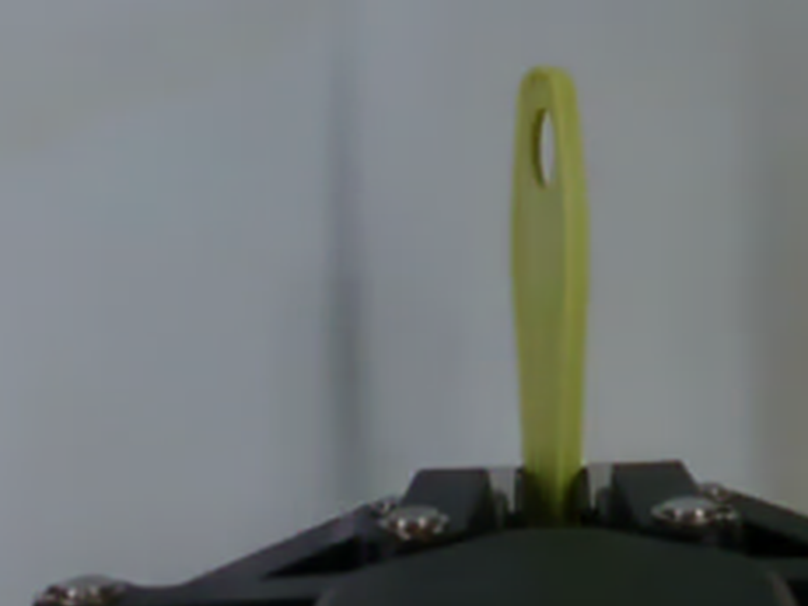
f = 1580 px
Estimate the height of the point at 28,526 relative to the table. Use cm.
0.0
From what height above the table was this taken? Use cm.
32.0
